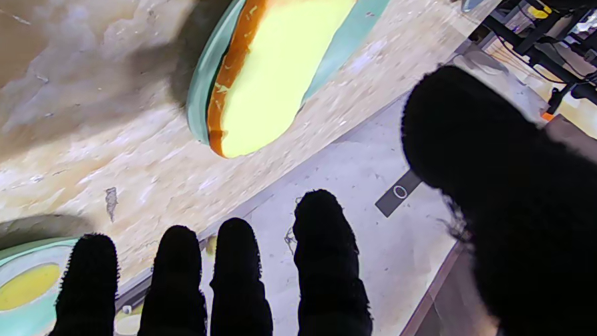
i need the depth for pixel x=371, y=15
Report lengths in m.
0.278 meters.
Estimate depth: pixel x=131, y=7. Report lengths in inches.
5.3 inches.
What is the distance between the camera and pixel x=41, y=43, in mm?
119 millimeters.
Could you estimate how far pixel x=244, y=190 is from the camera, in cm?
52.9 centimeters.
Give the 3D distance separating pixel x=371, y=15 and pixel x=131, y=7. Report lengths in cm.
19.4 centimeters.
